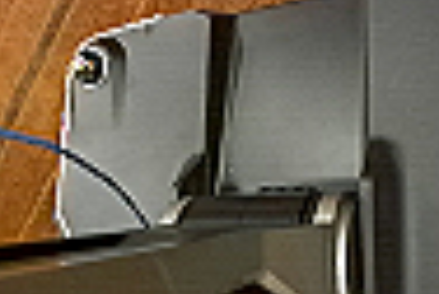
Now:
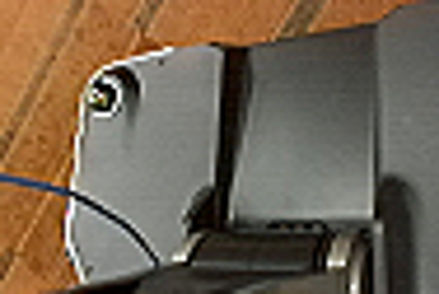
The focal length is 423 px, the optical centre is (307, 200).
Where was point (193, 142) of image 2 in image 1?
[182, 109]
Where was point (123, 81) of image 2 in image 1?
[109, 50]
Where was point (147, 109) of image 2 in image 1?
[133, 78]
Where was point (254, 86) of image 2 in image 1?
[244, 52]
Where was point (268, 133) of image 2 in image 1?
[257, 98]
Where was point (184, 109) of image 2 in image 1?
[172, 76]
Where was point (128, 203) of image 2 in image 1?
[119, 171]
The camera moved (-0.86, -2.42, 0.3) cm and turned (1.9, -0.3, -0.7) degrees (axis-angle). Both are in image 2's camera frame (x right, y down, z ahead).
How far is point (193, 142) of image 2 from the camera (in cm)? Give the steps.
Same point in image 1: (182, 109)
Lens distortion: small
With the camera's turn undone = (182, 109) rotated by (-1.9, 0.3, 0.7) degrees = (186, 122)
Disparity in y = 122 - 142 = -20 px
Pixels from centre = 122 - 200 = -78 px
Depth = (focal length * move down - pixels from centre * move ahead) / disparity = (423 * (-2.42) - (-78) * 0.3) / (-20) = (-1023.66 - (-23.4)) / (-20) = -1000.26 / (-20) = 50.0 cm
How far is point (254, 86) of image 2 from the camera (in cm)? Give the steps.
Same point in image 1: (244, 52)
Lens distortion: small
With the camera's turn undone = (244, 52) rotated by (-1.9, 0.3, 0.7) degrees = (249, 67)
Disparity in y = 67 - 86 = -19 px
Pixels from centre = 67 - 200 = -133 px
Depth = (focal length * move down - pixels from centre * move ahead) / disparity = (423 * (-2.42) - (-133) * 0.3) / (-19) = (-1023.66 - (-39.9)) / (-19) = -983.76 / (-19) = 51.8 cm
